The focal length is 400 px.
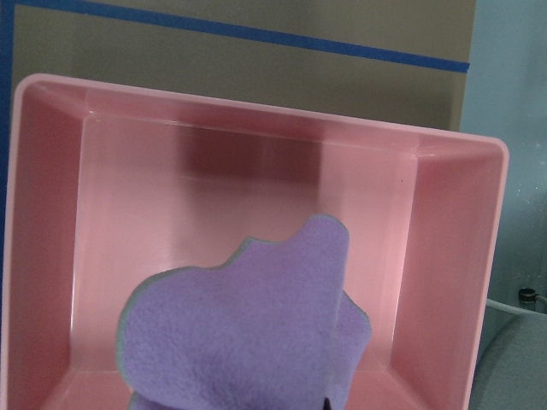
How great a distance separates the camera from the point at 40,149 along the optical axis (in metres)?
0.250

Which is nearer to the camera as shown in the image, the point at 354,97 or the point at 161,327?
the point at 161,327

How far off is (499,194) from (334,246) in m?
0.194

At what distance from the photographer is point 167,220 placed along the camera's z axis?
1.119 feet

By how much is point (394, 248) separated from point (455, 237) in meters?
0.071

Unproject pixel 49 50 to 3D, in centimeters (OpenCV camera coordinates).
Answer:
(-17.8, -12.1, 31.2)

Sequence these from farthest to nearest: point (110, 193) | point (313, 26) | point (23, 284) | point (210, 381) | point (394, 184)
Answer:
point (394, 184) → point (313, 26) → point (110, 193) → point (23, 284) → point (210, 381)

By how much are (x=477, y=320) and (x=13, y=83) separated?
400 mm

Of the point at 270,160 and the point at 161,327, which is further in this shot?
the point at 270,160

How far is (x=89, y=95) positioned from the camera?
25.2cm

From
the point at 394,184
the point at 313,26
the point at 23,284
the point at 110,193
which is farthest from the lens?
the point at 394,184

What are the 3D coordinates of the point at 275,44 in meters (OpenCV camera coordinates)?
(0.001, -0.139, 0.346)

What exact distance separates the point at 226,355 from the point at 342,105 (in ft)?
0.948

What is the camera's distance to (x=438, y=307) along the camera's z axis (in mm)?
337

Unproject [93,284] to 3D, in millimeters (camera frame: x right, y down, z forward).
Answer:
(-153, 69, 335)

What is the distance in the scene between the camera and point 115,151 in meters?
0.326

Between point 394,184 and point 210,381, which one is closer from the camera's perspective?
point 210,381

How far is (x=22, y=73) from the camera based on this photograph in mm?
310

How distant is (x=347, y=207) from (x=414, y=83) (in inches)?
5.29

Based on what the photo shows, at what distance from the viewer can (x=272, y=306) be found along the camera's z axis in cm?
13.1

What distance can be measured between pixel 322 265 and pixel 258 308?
1.17 inches

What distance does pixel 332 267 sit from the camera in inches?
5.76

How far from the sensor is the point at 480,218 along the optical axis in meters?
0.301
